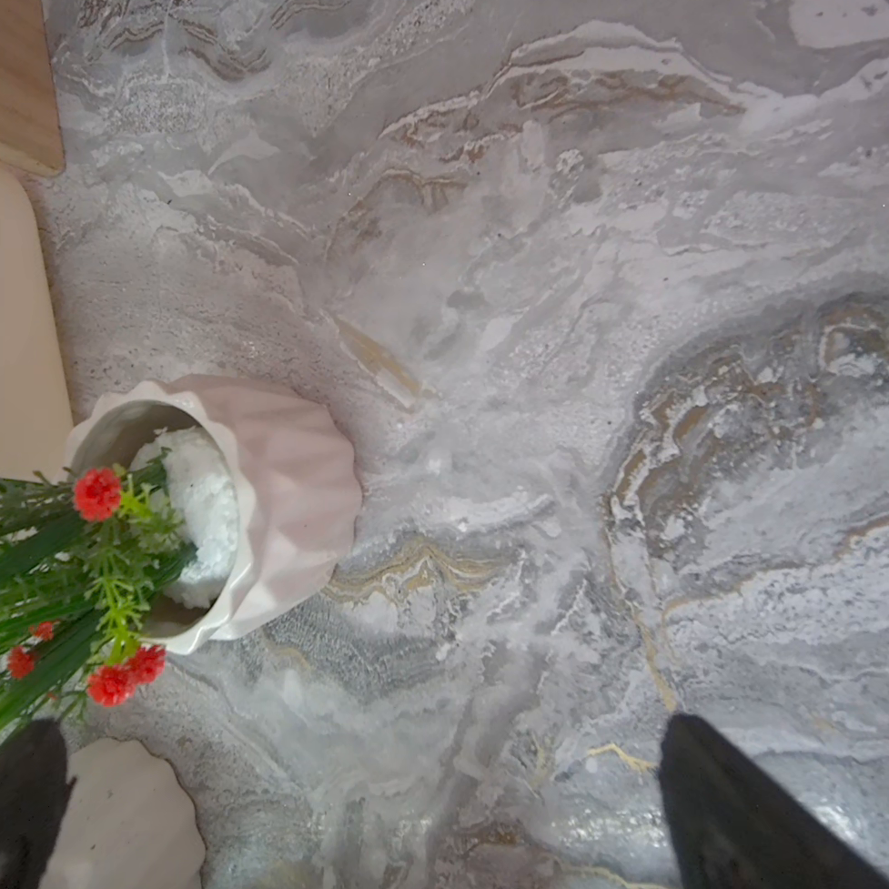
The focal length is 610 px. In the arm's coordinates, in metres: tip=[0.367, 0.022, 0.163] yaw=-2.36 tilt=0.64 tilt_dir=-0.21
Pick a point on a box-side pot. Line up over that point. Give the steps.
Box-side pot: at (286, 485)
Where the gripper would land: (506, 571)
Offset right in the image ≈ -0.064 m
Offset up in the image ≈ 0.032 m
Image right, in the arm's axes = (cos(yaw), sin(yaw)) = (cos(-2.36), sin(-2.36)) = (-0.710, -0.704)
Image up, in the arm's axes = (-sin(yaw), cos(yaw)) = (0.704, -0.710)
Move = offset right · image right + offset up · image up = -0.064 · (-0.710, -0.704) + 0.032 · (0.704, -0.710) = (0.068, 0.022) m
New position = tip + move = (0.367, 0.022) + (0.068, 0.022) = (0.435, 0.044) m
Distance to move = √(0.068² + 0.022²) = 0.071 m
Lined up already (within 0.02 m)? 0.071 ≥ 0.02, so no
